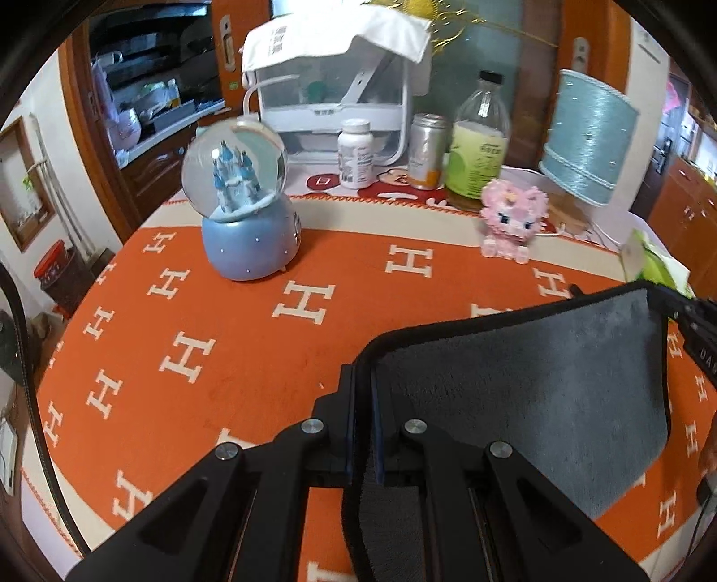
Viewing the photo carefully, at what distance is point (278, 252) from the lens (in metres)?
0.245

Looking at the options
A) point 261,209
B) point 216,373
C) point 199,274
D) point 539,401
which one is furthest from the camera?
point 199,274

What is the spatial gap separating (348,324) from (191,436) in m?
0.160

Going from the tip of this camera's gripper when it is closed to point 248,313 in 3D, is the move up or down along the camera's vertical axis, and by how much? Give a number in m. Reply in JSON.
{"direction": "up", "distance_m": 0.026}

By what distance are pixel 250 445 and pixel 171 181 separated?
58.26 inches

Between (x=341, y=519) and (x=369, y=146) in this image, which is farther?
(x=369, y=146)

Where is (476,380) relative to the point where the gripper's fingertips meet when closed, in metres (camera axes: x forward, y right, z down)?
(0.036, 0.080, 0.017)

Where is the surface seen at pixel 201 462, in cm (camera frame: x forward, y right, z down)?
(5.9, -4.3, 4.5)

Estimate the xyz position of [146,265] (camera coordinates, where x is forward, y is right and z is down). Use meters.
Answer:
(0.289, -0.282, -0.051)

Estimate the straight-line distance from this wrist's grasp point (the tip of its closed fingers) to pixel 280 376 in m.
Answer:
0.093

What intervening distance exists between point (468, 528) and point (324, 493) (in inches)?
5.39

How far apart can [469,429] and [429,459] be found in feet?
0.352

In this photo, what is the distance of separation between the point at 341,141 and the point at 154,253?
0.303m

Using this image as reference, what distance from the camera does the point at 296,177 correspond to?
0.416 m

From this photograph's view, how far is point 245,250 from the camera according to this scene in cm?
22.8

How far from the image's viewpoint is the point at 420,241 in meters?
0.300

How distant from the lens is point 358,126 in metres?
0.314

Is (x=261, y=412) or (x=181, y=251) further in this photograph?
(x=181, y=251)

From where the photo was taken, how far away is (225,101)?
1.638ft

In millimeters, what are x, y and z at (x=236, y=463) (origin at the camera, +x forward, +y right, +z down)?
(61, -33, 44)

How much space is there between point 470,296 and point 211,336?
0.244 m

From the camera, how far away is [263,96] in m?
0.346

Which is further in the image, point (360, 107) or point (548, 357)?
point (360, 107)

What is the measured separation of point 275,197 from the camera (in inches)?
8.99

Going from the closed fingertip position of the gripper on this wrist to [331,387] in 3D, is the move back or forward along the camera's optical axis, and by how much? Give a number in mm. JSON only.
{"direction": "forward", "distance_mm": 66}

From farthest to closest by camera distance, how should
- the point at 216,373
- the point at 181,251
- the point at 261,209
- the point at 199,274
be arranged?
1. the point at 181,251
2. the point at 199,274
3. the point at 261,209
4. the point at 216,373

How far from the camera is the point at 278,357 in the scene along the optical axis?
0.692 feet
